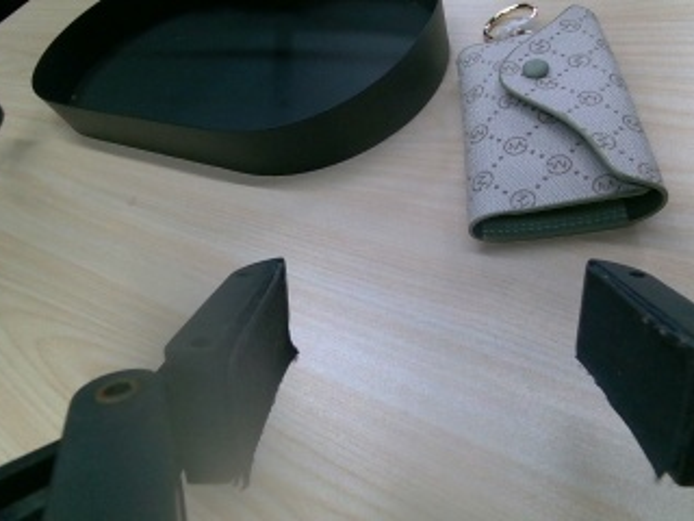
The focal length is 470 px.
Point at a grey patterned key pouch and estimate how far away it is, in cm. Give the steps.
Position in the image: (562, 174)
Edges: (466, 165), (631, 103)
Apparent size = √((631 - 466)² + (165 - 103)²) = 176 px
True size ≈ 6.2 cm
Depth = focal length · true size / apparent size = 470 · 6.2 / 176 = 16.6 cm
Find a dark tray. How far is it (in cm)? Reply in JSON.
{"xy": [256, 87], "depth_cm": 27.9}
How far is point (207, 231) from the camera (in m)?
0.224
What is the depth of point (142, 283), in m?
0.216
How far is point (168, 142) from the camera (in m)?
0.252
